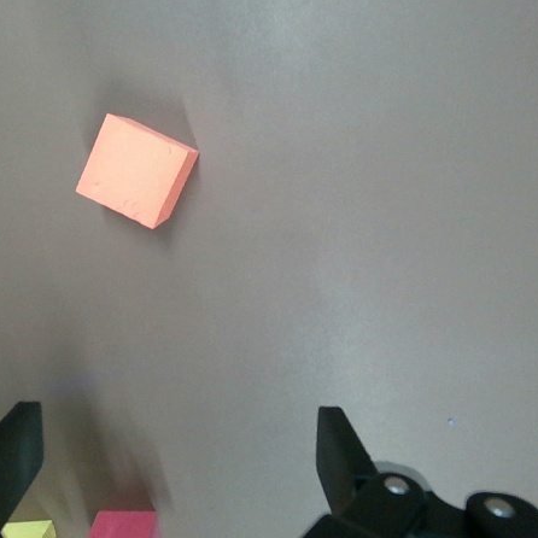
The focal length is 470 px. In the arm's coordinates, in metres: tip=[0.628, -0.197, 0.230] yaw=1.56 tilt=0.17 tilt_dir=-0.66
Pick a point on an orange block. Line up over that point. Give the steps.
Orange block: pixel (138, 169)
Where the gripper would land: (226, 266)
Gap right in the image ≈ -0.056 m
Gap up in the image ≈ 0.084 m
Image right, in the arm's axes = (cos(yaw), sin(yaw)) = (cos(1.56), sin(1.56)) = (0.011, 1.000)
Image up, in the arm's axes = (-sin(yaw), cos(yaw)) = (-1.000, 0.011)
Move = gap right × image right + gap up × image up = -0.056 × (0.011, 1.000) + 0.084 × (-1.000, 0.011) = (-0.085, -0.055) m
New position = tip + move = (0.628, -0.197) + (-0.085, -0.055) = (0.543, -0.252) m
Distance to move = √((-0.085)² + (-0.055)²) = 0.101 m
Lined up already (within 0.02 m)? 0.101 ≥ 0.02, so no
